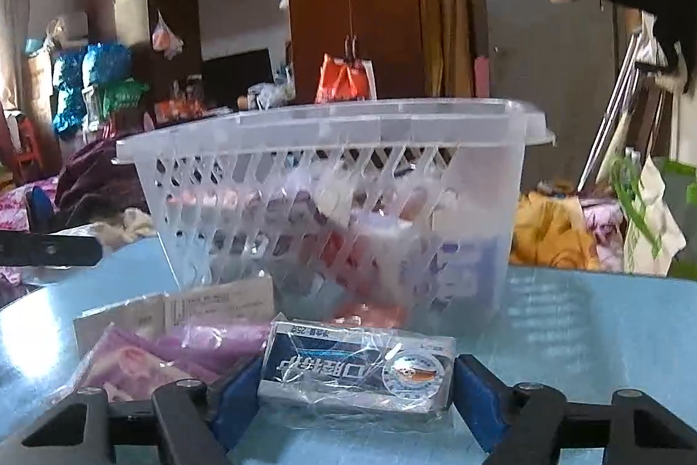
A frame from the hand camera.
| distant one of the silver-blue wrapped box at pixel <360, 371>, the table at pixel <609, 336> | The table |
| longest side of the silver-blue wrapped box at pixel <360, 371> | 2.1 inches |
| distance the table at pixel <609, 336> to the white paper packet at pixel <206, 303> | 9.5 inches |
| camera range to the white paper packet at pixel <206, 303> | 9.9 inches |
